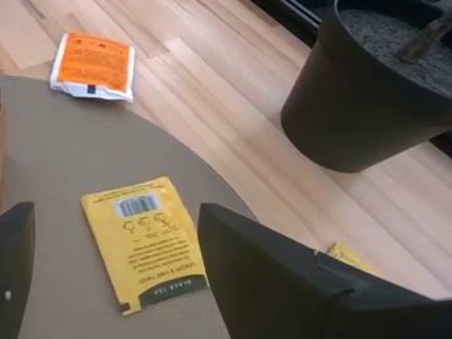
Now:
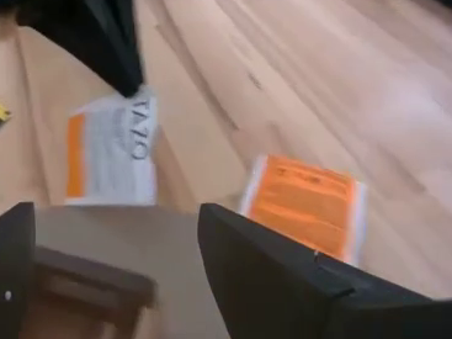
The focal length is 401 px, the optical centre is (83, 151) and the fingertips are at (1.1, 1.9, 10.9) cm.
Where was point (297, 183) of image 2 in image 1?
[90, 48]
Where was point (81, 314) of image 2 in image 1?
out of view
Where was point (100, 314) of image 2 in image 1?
out of view
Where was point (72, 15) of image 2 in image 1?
out of view
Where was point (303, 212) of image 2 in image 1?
[96, 65]
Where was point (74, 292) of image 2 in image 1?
out of view
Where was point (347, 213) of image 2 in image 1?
[126, 65]
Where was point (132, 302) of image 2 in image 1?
out of view
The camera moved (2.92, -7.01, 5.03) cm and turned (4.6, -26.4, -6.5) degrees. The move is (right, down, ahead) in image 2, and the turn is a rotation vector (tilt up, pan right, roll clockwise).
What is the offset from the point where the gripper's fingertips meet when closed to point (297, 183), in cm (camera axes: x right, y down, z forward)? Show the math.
Match in image 1: (90, 48)
Lens distortion: small
Without the rotation = (90, 48) rotated by (-4.6, 26.4, 6.5) degrees = (300, 84)
Disparity in y = 84 − 183 = -99 px
Pixels from centre = 84 − 151 = -67 px
Depth = (focal length × move down − pixels from centre × move ahead) ÷ disparity = (401 × (-7.01) − (-67) × 5.03) ÷ (-99) = (-2811.01 − (-337.01)) ÷ (-99) = -2474 ÷ (-99) = 25.0 cm
Right of the camera = (x − centre x) × depth ÷ focal length = (297 − 83) × 25.0 ÷ 401 = 13.3 cm
Down from the camera = (y − centre y) × depth ÷ focal length = (183 − 151) × 25.0 ÷ 401 = 2.0 cm
From the fingertips = (right, down, depth) − fingertips = (13.3, 2.0, 25.0) − (1.1, 1.9, 10.9) = (12.2, 0.1, 14.1) cm
Between the fingers? no
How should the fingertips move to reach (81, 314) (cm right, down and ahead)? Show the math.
Match in image 1: out of view, so can't triangulate
Depth ≈ 21.0 cm
Right of the camera = (x − centre x) × depth ÷ focal length = (81 − 83) × 21.0 ÷ 401 = -0.1 cm
Down from the camera = (y − centre y) × depth ÷ focal length = (314 − 151) × 21.0 ÷ 401 = 8.5 cm
From the fingertips = (right, down, depth) − fingertips = (-0.1, 8.5, 21.0) − (1.1, 1.9, 10.9) = (-1.2, 6.6, 10.1) cm
Between the fingers? no
